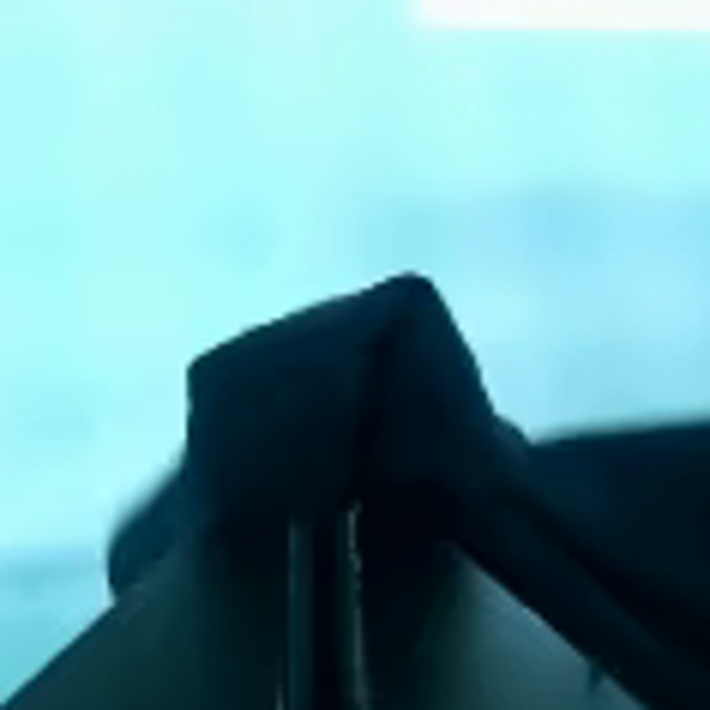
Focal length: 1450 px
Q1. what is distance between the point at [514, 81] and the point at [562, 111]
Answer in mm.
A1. 26 mm

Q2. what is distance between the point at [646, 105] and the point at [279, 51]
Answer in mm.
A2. 172 mm

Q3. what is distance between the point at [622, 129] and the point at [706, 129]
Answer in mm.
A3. 42 mm

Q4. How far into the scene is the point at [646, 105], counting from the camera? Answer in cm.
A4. 66.6 cm

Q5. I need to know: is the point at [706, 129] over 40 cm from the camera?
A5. yes

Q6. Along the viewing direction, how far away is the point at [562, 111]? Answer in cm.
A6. 65.4 cm

